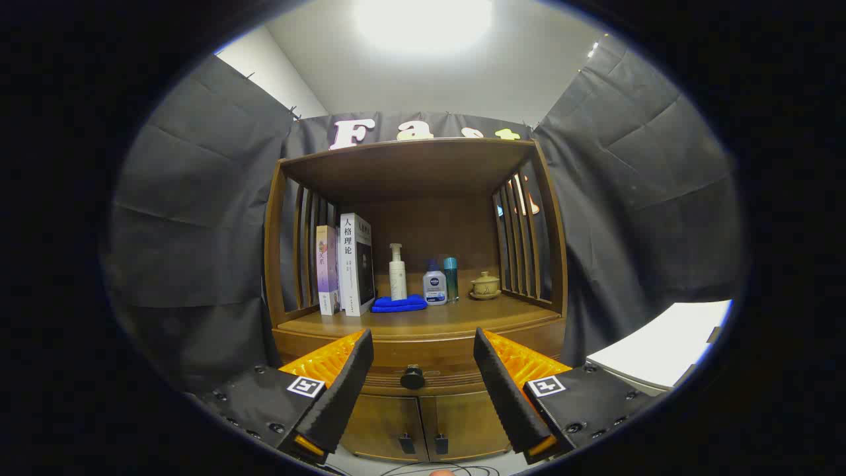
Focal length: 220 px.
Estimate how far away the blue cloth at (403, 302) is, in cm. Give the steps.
Physical span ≈ 13.0 cm
Edges: (372, 305), (426, 301)
Span in pixels = sqrt((426 - 372)^2 + (305 - 301)^2) = 54 px
Depth = focal length * physical span / span in pixels = 220 * 13.0 / 54 = 53.0 cm
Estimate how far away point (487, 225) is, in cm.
69.6
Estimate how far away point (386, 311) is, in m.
0.485
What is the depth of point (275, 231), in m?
0.353
